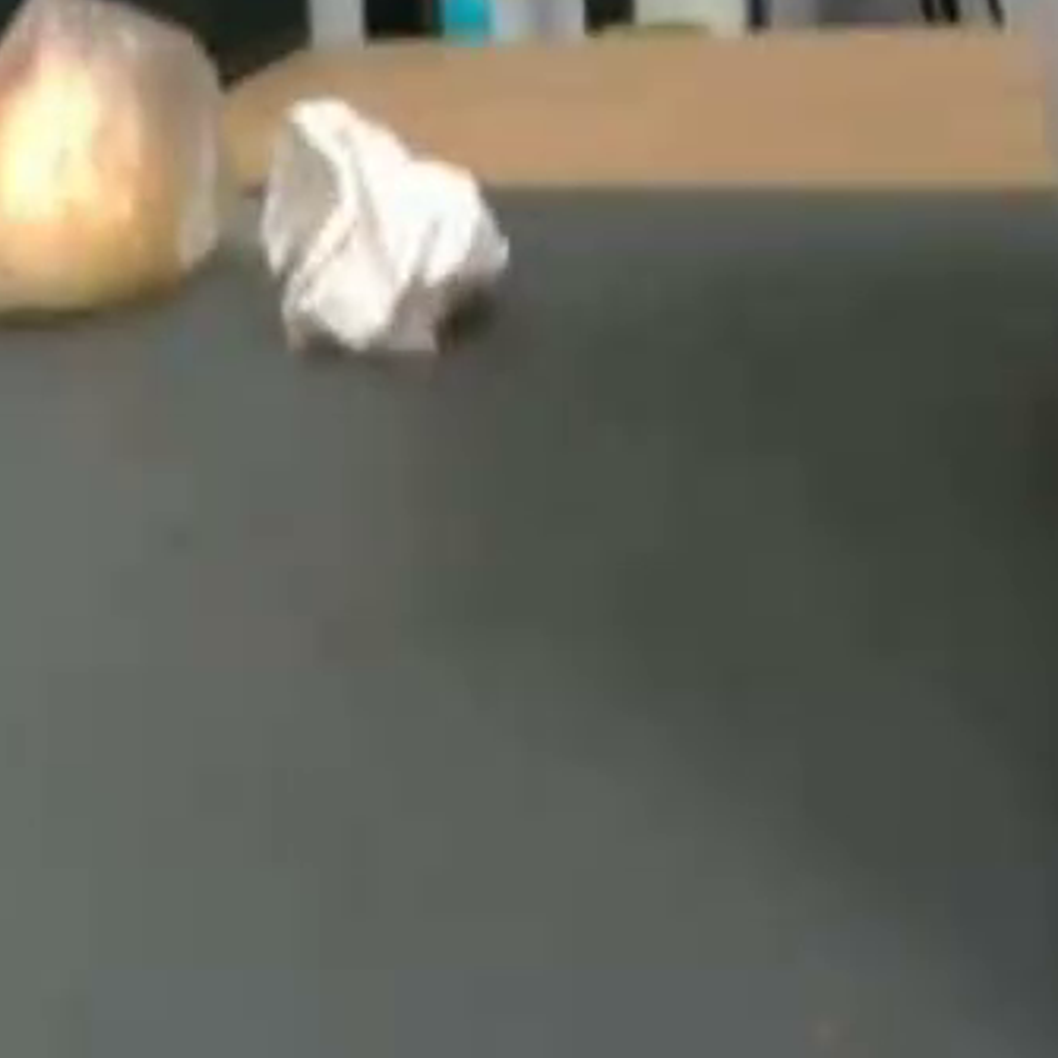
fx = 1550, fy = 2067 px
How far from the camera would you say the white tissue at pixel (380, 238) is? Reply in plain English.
Looking through the camera, the white tissue at pixel (380, 238) is about 415 millimetres away.
